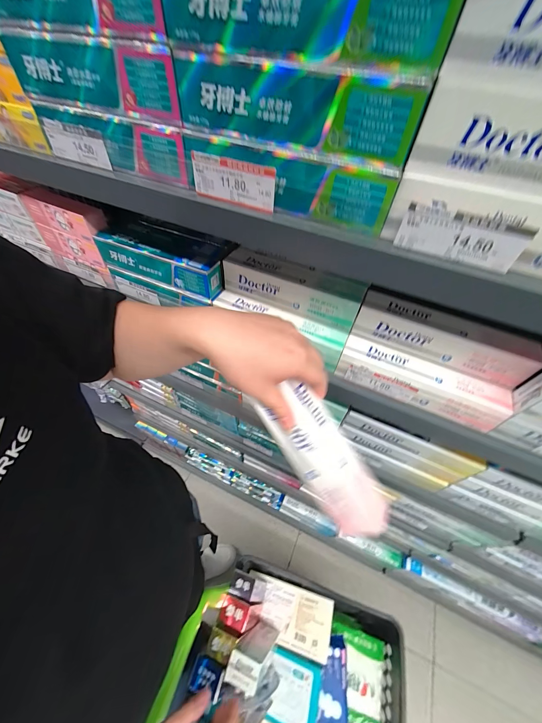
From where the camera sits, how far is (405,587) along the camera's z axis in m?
1.057

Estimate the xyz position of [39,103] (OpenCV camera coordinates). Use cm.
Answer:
(-28.7, -31.9, 33.3)

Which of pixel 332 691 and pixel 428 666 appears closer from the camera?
pixel 332 691

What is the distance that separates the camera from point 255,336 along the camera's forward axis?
0.847 feet

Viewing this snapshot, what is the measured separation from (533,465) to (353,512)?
0.296 metres

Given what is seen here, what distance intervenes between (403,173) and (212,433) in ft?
2.843

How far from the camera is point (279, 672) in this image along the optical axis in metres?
0.598

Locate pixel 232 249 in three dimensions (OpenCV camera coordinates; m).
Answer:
(-0.067, -0.193, 0.463)

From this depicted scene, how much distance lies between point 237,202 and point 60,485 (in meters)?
0.403

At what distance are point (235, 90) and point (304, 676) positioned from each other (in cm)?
101.2

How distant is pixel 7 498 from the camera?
301 mm

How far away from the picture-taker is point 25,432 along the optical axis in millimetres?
194

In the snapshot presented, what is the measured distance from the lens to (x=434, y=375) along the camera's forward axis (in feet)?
1.253

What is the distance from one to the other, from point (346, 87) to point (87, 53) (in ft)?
0.928

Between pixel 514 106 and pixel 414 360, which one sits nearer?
pixel 514 106

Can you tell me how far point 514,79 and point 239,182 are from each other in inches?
9.00

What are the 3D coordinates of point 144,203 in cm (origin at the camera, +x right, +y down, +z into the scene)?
(-16.0, -20.0, 34.0)

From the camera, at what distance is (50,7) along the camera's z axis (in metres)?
0.262

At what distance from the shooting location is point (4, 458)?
0.593 feet

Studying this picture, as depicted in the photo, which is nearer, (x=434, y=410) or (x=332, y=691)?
(x=434, y=410)

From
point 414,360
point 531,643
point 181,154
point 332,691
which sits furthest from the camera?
point 531,643

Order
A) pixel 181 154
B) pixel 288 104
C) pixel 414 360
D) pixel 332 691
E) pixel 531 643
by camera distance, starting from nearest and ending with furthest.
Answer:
pixel 288 104
pixel 181 154
pixel 414 360
pixel 332 691
pixel 531 643

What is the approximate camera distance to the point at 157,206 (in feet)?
1.096
